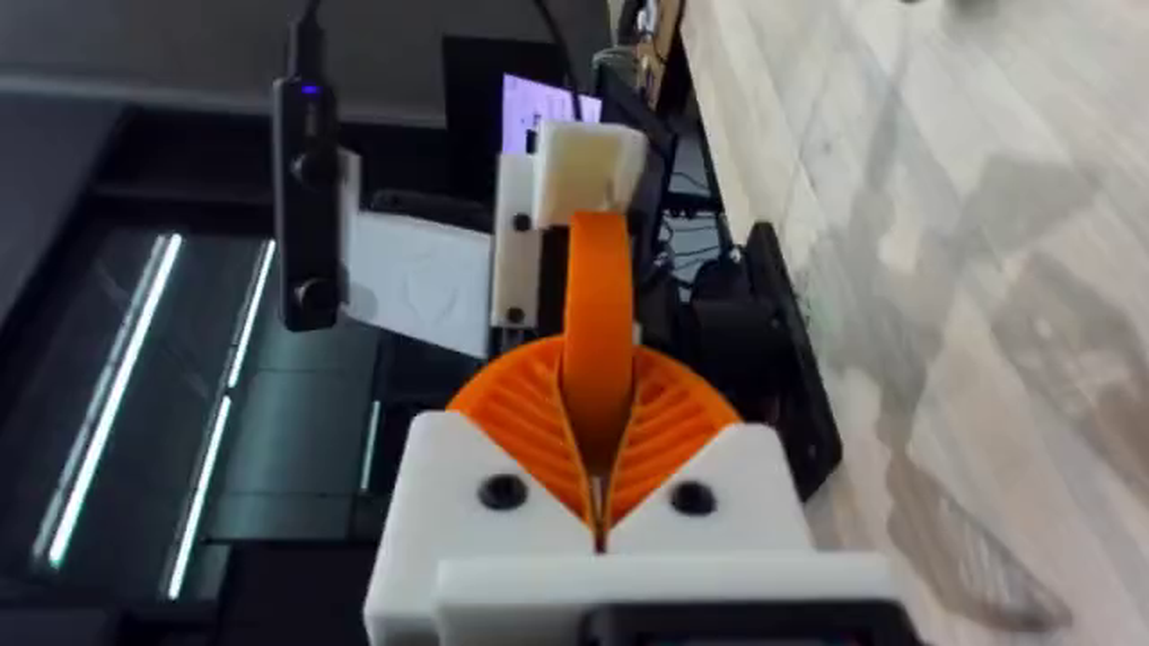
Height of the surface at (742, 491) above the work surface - 0.152 meters.
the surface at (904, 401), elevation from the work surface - 0.000 meters.
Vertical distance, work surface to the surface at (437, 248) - 0.223 meters.
